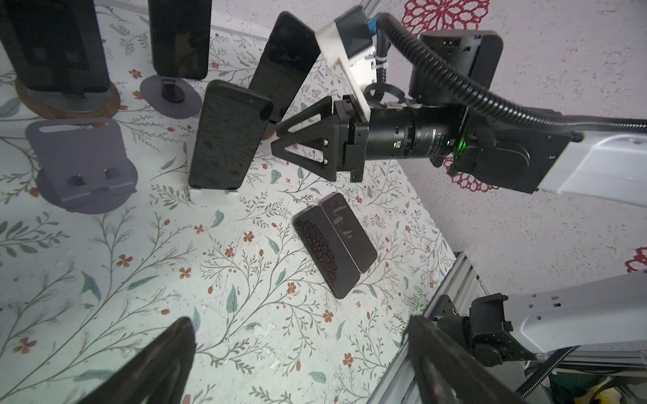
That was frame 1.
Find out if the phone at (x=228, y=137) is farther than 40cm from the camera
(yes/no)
No

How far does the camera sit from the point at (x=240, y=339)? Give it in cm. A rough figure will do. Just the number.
28

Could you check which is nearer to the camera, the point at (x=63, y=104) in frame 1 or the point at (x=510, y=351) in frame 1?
point at (x=63, y=104) in frame 1

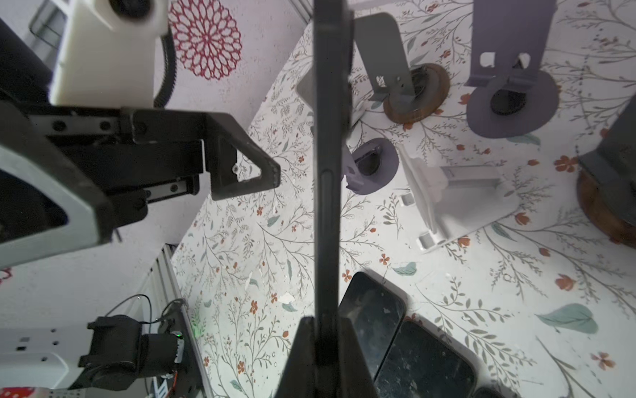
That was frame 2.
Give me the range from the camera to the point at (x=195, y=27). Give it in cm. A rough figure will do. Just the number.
57

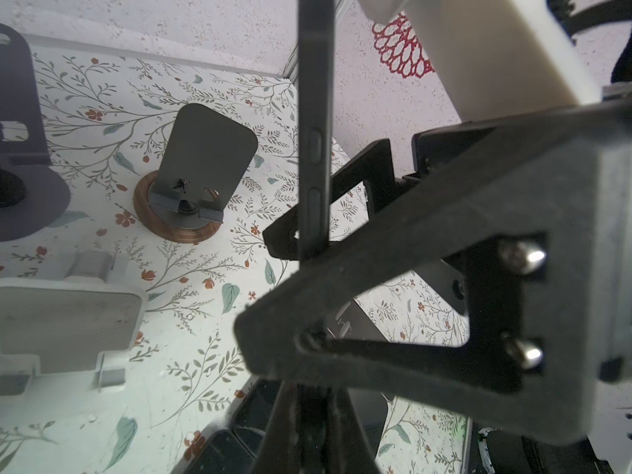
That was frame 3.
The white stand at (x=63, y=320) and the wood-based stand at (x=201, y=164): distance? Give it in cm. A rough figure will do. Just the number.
14

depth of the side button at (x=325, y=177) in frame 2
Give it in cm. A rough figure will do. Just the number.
7

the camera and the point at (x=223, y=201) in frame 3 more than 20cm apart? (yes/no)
Yes

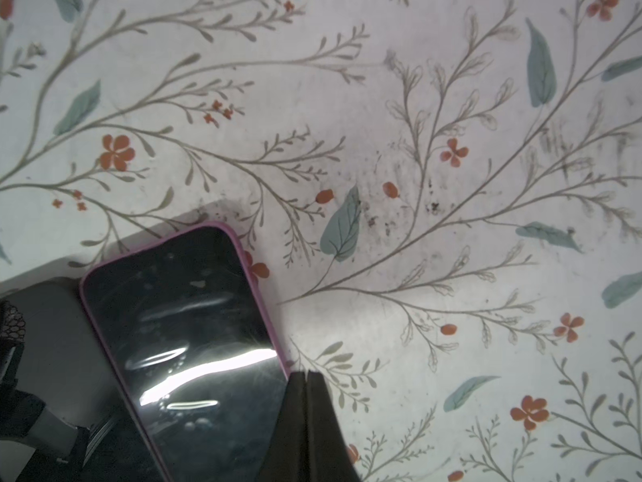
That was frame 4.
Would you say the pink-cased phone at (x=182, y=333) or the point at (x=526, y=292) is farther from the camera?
point at (x=526, y=292)

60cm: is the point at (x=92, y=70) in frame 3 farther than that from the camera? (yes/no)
No

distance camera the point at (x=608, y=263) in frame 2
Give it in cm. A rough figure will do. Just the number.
18

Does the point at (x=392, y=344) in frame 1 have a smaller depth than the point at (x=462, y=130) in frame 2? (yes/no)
No

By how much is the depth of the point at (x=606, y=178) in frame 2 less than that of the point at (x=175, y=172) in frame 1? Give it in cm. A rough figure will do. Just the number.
15

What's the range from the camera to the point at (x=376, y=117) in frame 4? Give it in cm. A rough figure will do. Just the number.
12

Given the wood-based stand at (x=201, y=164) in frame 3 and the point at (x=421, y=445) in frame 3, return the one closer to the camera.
wood-based stand at (x=201, y=164) in frame 3

